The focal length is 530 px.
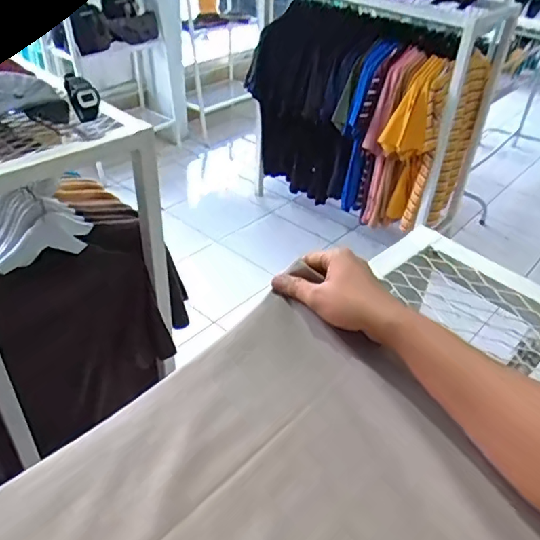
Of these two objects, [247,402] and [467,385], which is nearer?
[467,385]

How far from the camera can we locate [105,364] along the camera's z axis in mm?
1106

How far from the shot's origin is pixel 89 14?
7.990 feet

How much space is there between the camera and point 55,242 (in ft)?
3.162

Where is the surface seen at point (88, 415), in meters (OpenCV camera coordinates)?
(-0.379, 0.304, 1.105)

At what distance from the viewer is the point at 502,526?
0.392 metres

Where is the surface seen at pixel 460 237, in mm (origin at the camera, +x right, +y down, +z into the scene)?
(922, -159, 2552)

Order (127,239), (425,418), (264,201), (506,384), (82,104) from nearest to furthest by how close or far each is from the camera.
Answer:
(506,384)
(425,418)
(82,104)
(127,239)
(264,201)

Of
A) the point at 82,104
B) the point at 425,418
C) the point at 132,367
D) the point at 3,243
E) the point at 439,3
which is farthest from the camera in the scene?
the point at 439,3

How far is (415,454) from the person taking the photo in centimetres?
43.2

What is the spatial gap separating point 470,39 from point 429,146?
0.383 meters

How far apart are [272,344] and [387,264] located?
266 millimetres

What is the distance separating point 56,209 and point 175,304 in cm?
35.6

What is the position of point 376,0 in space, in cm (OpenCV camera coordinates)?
(41.2, -103.9, 203.7)

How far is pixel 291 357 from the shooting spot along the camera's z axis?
49.7 cm

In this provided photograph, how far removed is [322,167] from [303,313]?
185.7 cm

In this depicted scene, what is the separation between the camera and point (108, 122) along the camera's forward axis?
943mm

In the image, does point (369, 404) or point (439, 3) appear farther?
point (439, 3)

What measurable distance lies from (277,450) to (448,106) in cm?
171.9

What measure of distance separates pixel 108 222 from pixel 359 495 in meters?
0.767

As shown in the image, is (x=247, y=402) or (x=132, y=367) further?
(x=132, y=367)

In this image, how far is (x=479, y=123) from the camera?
2.186 m

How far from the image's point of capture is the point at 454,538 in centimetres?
38.4
